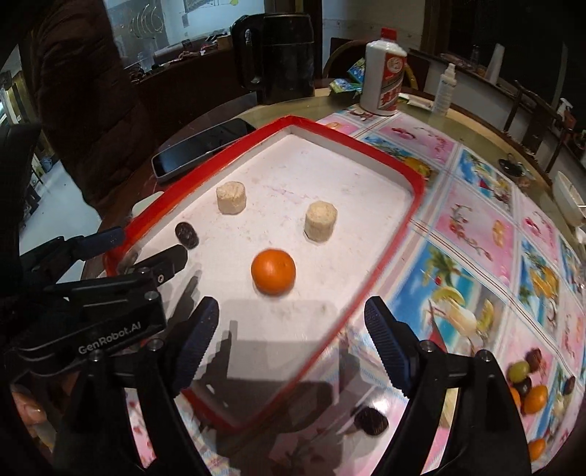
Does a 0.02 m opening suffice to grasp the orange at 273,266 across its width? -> No.
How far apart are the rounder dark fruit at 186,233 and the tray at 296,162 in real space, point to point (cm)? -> 15.3 cm.
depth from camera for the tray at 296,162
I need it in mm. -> 263 mm.
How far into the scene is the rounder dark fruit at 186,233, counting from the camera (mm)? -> 191 mm.
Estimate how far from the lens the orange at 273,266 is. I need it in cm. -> 15.8 cm.
